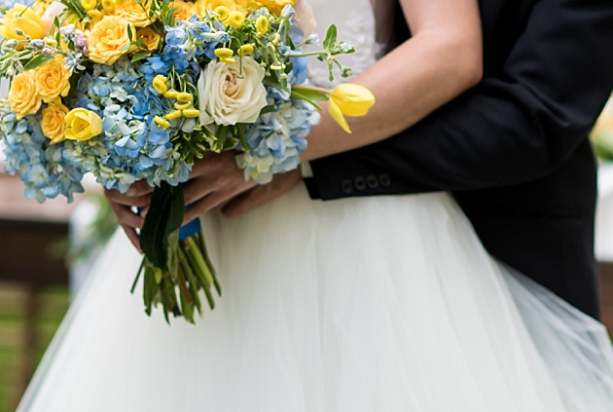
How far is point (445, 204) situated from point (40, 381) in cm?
73

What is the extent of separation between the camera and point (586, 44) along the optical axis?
1.82 m

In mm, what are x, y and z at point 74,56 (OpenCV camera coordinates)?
(-263, -170, 1563)

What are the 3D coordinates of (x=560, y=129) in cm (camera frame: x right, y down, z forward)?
(34, -10, 180)

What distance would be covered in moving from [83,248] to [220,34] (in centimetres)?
132

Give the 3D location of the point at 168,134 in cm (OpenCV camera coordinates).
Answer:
(-15, -8, 154)

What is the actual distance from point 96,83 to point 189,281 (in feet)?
1.23

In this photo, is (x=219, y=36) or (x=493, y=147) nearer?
(x=219, y=36)

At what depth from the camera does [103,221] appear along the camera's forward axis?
8.92 feet

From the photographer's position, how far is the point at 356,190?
182 cm

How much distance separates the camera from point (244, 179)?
1.73m

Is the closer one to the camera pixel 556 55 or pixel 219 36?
pixel 219 36

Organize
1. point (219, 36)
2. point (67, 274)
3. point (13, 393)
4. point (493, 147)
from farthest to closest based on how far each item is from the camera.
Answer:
point (13, 393) > point (67, 274) > point (493, 147) > point (219, 36)

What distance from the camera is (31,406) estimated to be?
6.89ft

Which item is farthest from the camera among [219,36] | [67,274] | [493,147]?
[67,274]

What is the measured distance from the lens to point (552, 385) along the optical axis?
6.20ft

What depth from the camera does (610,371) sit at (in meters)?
1.94

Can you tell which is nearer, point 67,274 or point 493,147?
point 493,147

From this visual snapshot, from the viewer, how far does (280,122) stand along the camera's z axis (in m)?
1.59

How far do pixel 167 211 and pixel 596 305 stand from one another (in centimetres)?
68

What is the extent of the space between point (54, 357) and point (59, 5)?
0.65 metres

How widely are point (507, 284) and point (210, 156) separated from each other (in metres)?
0.52

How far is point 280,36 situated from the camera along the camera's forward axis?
1.58 meters
